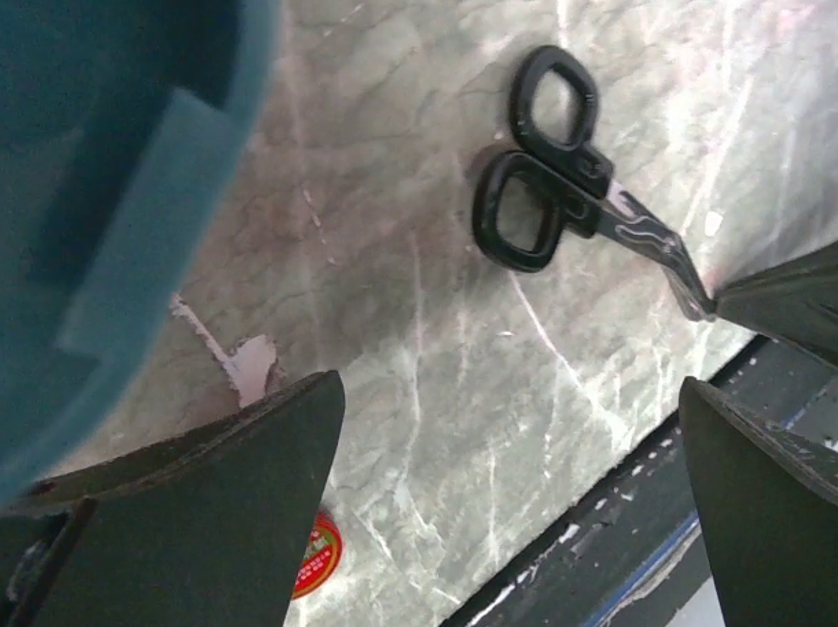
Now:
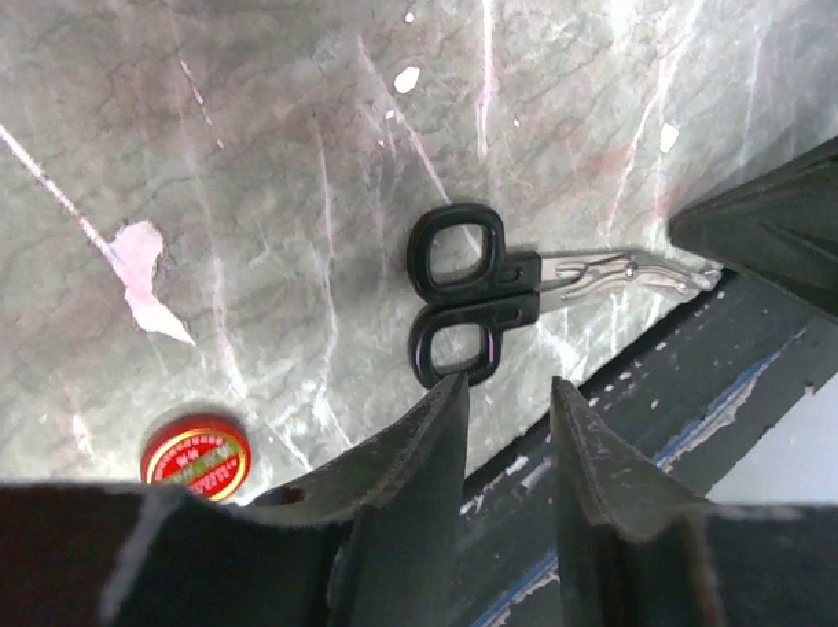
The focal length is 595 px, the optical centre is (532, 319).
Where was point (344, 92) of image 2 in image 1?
[440, 206]
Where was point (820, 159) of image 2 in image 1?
out of view
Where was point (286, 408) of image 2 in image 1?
[371, 496]
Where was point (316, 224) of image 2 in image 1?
[408, 326]
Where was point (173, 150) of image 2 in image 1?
[292, 269]
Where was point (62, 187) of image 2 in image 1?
[196, 310]
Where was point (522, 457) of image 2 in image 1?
[574, 525]
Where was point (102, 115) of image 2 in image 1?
[235, 243]
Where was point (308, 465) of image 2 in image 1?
[386, 548]
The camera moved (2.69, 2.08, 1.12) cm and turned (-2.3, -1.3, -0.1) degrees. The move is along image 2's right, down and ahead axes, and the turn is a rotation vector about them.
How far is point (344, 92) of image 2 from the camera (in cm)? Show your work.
Match in image 1: (440, 206)
Lens distortion: small
With the camera's turn undone = (440, 206) rotated by (2.3, 1.3, 0.1) degrees = (453, 181)
Disparity in x = 453 - 344 = 109 px
Pixels from centre = 453 - 532 = -79 px
Depth = (focal length * move right - pixels from centre * move ahead) / disparity = (595 * 2.69 - (-79) * 1.12) / 109 = (1600.55 - (-88.48)) / 109 = 1689.03 / 109 = 15.5 cm
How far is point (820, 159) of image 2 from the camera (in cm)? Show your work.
Match in image 1: out of view, so can't triangulate
Depth by eye ~ 20.0 cm
